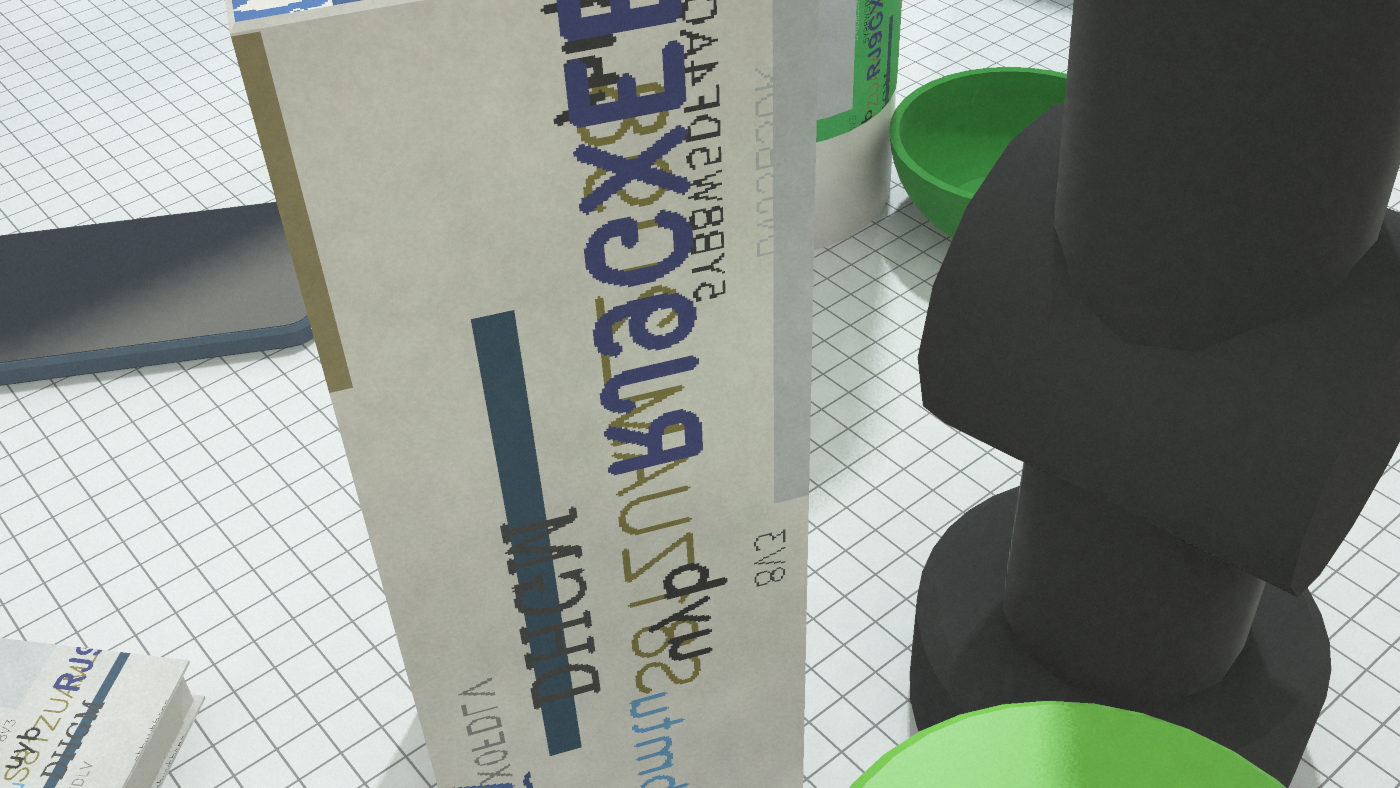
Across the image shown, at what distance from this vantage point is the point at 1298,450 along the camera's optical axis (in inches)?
8.66

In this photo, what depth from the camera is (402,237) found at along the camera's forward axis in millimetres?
179

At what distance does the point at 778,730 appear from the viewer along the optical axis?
273 millimetres

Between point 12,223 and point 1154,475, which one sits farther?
point 12,223

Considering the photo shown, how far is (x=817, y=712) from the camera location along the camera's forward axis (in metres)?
0.334

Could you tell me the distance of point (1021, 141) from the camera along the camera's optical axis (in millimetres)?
252

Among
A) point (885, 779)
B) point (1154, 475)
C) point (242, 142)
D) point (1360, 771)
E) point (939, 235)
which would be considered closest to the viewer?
point (885, 779)

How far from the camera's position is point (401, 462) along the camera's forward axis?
0.203 m

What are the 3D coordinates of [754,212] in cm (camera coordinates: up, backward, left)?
(2.4, -19.3, -0.7)

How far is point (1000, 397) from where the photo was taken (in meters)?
0.252

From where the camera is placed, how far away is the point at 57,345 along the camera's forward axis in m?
0.430

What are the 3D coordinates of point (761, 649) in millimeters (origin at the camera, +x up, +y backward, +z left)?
(-45, -255, -11)

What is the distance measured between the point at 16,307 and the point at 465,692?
10.92 inches

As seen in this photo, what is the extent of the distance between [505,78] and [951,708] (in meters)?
0.181

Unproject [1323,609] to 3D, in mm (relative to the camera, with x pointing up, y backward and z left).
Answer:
(-52, -351, -150)

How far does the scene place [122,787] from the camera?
309 millimetres

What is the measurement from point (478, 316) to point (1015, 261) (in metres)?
0.098

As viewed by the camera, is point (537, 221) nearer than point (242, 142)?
Yes

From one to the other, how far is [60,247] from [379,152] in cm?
34.1

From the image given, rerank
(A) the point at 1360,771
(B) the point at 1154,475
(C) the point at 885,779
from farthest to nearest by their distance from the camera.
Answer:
1. (A) the point at 1360,771
2. (B) the point at 1154,475
3. (C) the point at 885,779

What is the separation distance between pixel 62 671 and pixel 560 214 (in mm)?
214

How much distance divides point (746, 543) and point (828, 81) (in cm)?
22.5

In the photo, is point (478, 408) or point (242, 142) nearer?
point (478, 408)
